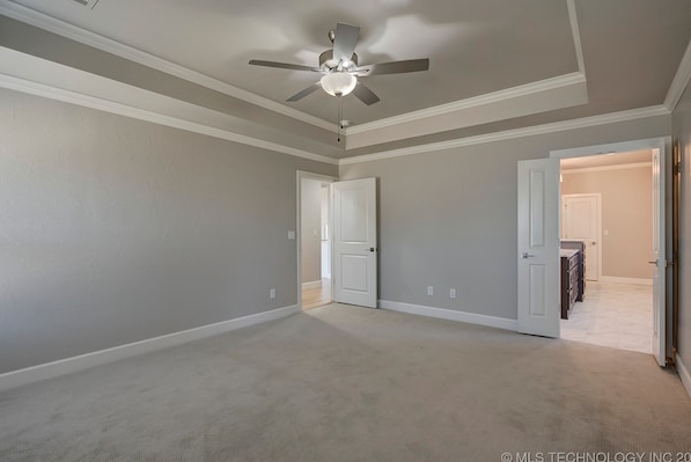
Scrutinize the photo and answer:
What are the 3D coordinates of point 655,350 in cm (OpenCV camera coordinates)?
(290, 111, 329)

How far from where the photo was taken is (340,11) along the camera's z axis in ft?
7.55

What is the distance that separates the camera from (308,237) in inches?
289

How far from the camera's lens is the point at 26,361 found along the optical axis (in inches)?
108

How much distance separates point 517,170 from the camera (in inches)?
160

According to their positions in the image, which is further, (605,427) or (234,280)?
(234,280)

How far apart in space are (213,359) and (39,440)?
4.49ft

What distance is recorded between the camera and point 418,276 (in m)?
4.99

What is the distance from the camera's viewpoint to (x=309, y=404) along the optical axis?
8.04 ft

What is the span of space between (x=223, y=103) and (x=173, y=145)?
74cm

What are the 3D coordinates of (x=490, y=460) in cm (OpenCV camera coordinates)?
(78, 123, 189)

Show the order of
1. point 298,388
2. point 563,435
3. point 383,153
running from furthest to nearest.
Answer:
point 383,153 → point 298,388 → point 563,435

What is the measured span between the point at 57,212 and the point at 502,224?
462 centimetres

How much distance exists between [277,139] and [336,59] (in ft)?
7.69

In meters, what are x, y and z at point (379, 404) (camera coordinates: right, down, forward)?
(0.23, 1.22, 2.45)

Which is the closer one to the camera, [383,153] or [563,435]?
[563,435]

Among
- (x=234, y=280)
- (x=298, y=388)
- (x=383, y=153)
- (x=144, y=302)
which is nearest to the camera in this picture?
(x=298, y=388)

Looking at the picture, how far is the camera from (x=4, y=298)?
2652 mm

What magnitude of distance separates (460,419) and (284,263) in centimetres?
320

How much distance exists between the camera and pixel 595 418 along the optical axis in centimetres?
229

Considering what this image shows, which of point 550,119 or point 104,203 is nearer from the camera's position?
point 104,203

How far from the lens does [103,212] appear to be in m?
3.16

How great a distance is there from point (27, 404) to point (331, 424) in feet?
7.16
